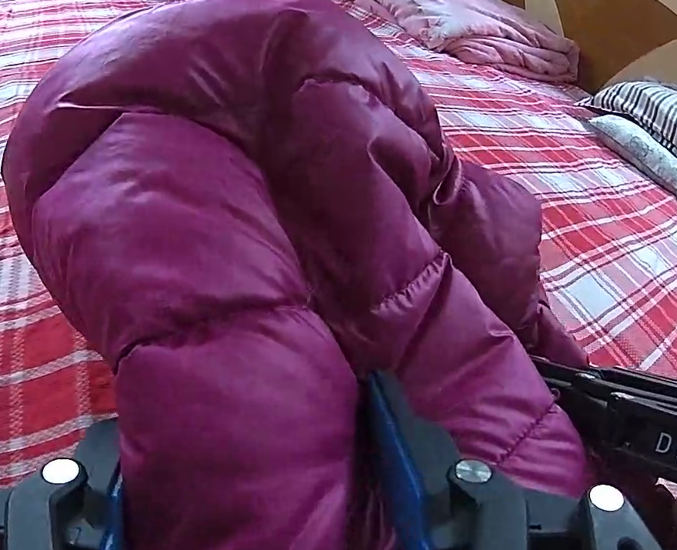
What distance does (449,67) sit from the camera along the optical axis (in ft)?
2.855

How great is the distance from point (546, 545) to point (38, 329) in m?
0.233

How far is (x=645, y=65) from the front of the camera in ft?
3.114

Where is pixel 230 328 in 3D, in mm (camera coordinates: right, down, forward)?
(-23, 12, 100)

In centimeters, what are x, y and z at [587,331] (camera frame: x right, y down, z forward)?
(19.7, 4.5, 33.5)

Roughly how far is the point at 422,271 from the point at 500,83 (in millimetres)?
888

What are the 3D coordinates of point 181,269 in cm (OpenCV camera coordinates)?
(-3.5, -0.1, 10.1)

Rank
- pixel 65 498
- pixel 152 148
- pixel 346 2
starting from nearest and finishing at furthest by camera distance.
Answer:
pixel 65 498
pixel 152 148
pixel 346 2

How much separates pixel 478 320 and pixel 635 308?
0.339 m

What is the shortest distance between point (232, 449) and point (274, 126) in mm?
91

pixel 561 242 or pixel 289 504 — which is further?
pixel 561 242

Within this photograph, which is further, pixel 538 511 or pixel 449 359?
pixel 449 359

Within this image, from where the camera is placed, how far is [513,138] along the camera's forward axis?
0.628 m

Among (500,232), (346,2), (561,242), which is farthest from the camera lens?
(346,2)

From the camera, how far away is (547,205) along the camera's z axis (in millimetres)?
482

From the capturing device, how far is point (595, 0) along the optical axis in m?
1.011

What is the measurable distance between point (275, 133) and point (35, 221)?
7.5 centimetres

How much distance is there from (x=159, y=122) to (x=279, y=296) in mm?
60

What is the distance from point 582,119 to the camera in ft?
2.777

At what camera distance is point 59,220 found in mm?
106

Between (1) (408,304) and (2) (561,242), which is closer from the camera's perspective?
(1) (408,304)

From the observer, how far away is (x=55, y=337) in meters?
0.203

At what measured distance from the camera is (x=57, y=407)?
0.580 ft
